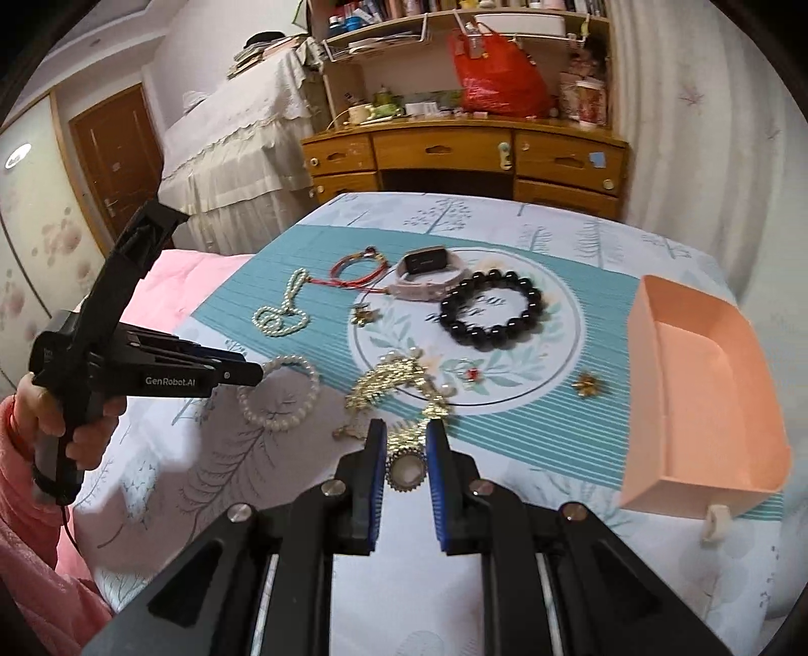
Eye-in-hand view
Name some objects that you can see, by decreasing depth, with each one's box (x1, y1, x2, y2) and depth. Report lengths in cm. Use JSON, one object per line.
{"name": "wooden desk", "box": [302, 119, 628, 221], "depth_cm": 70.0}
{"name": "red string bracelet", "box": [308, 246, 390, 294], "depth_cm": 33.2}
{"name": "pearl necklace", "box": [252, 268, 310, 337], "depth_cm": 28.9}
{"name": "black bead bracelet", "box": [439, 269, 543, 350], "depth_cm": 21.6}
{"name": "white pearl bracelet", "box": [236, 355, 320, 432], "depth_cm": 20.2}
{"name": "red gem ring", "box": [460, 359, 484, 389], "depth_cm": 20.1}

